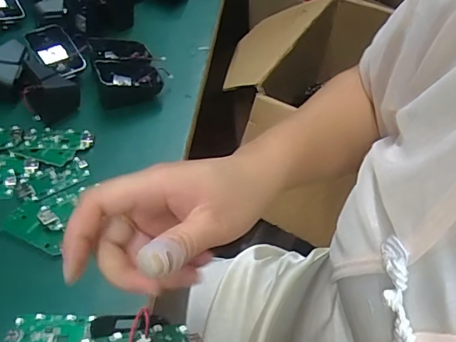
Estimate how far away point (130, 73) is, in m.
0.471
